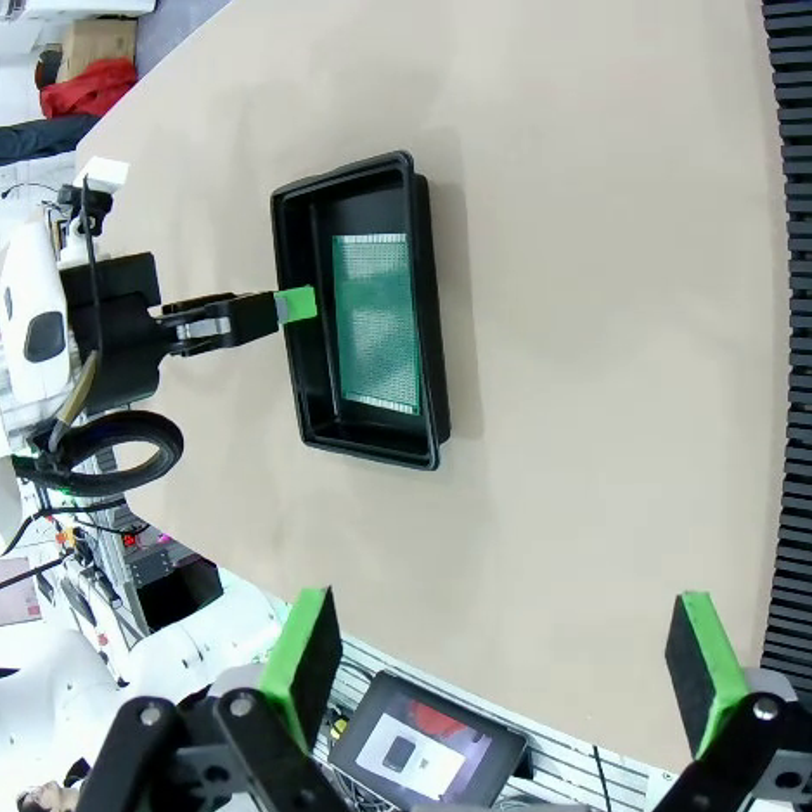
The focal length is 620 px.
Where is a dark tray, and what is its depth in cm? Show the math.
Location: (350, 225)
Edge pixels: (347, 166), (374, 459)
Size in pixels = √((374 - 347)² + (459 - 166)²) = 294 px
True size ≈ 19.2 cm
Depth = focal length × true size / size in pixels = 620 × 19.2 / 294 = 40.5 cm
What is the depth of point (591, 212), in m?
0.298
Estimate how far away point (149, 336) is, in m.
0.324
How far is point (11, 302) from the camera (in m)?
0.248
